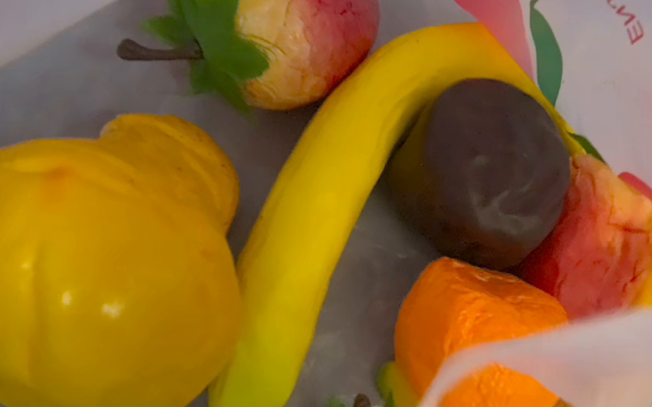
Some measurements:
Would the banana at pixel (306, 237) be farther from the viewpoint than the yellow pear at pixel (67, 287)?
yes

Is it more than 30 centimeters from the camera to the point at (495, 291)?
no

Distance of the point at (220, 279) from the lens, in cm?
12.8

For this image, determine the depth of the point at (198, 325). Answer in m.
0.122

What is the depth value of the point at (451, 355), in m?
0.131

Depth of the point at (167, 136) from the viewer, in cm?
15.9

